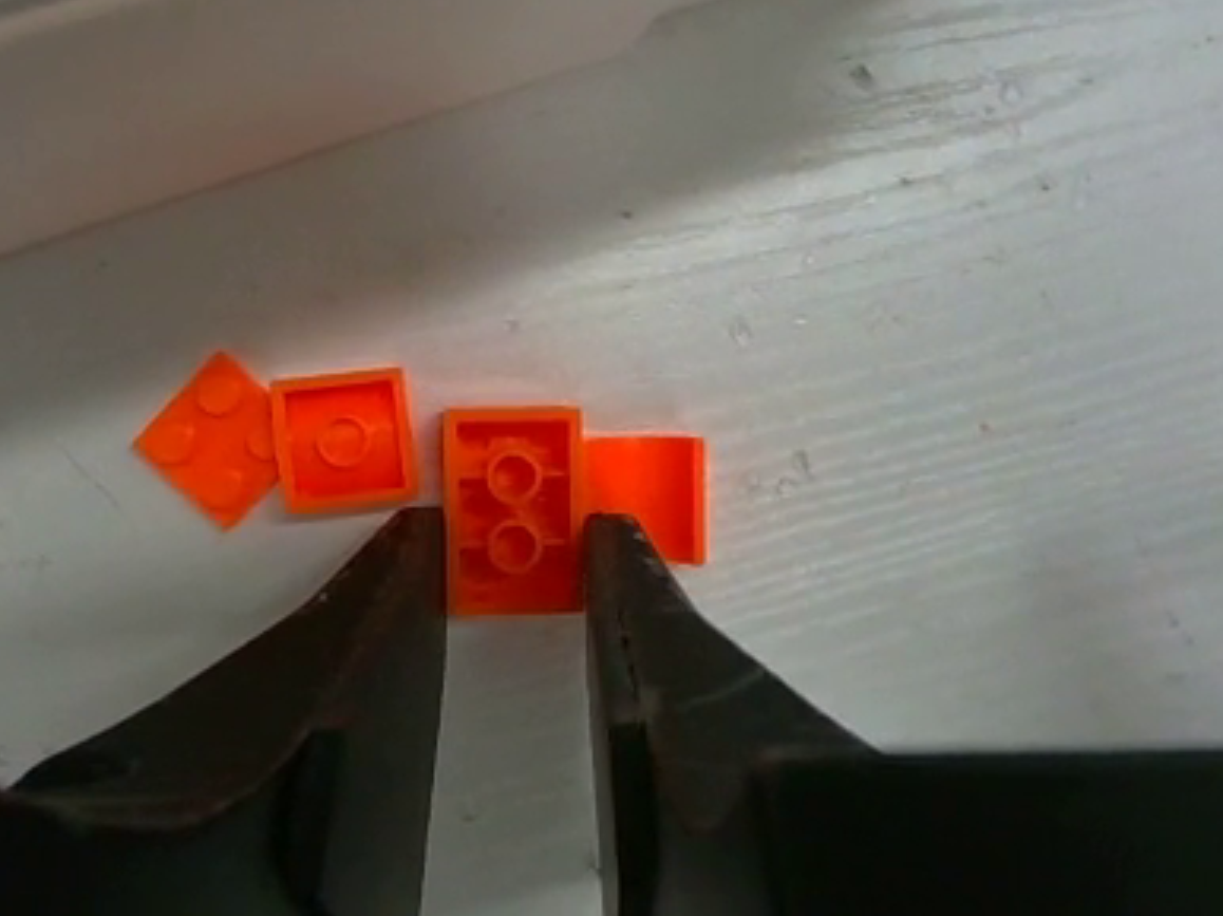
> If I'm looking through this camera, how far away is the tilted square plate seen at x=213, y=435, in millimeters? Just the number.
152
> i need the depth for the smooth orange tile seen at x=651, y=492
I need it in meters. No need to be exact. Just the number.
0.16
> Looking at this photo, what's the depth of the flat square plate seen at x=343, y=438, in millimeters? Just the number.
151
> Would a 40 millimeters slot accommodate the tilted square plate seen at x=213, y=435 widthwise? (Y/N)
Y
